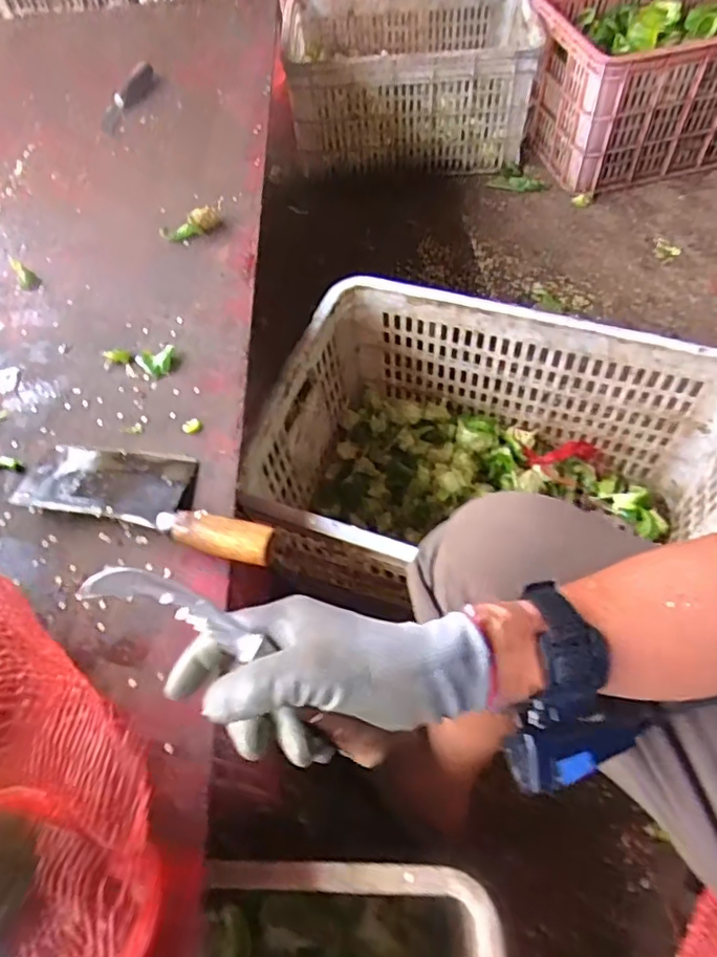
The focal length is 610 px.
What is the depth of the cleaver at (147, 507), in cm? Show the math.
Opposite edges: (27, 473), (273, 538)
True size ≈ 22.9 cm
Apparent size = √((273 − 27)² + (538 − 473)²) = 254 px
Depth = focal length × true size / apparent size = 610 × 22.9 / 254 = 55.0 cm
